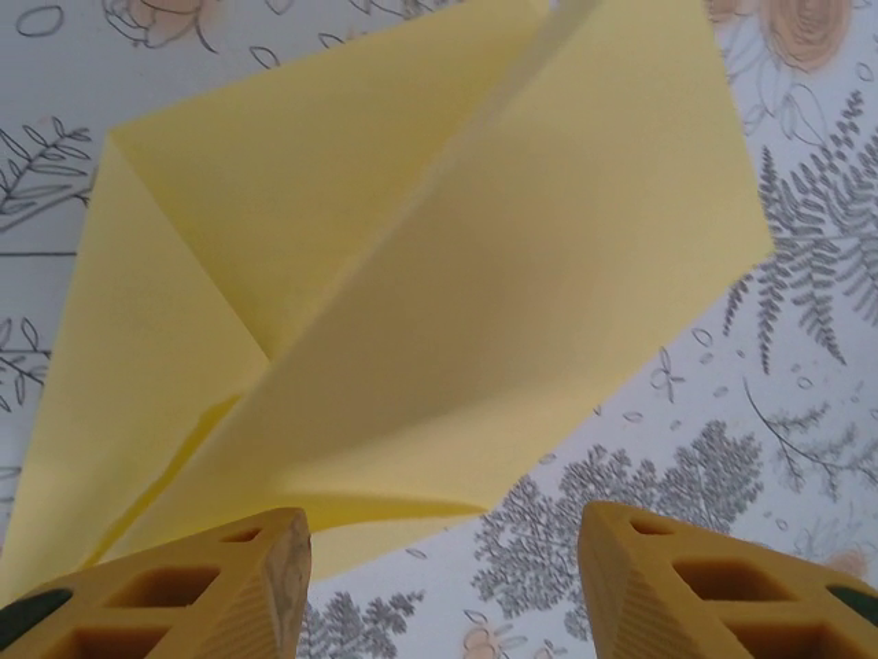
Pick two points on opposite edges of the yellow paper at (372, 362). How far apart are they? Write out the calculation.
True size ≈ 12.2 cm
Endpoints: (269, 73), (432, 528)
Apparent size = √((432 - 269)² + (528 - 73)²) = 483 px
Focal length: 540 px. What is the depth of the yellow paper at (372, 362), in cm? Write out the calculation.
Depth = focal length · true size / apparent size = 540 · 12.2 / 483 = 13.6 cm
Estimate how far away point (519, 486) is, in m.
0.162
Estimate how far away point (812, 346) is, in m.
0.200
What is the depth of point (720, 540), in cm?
7.5
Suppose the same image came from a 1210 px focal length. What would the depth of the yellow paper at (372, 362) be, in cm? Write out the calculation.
Depth = focal length · true size / apparent size = 1210 · 12.2 / 483 = 30.6 cm
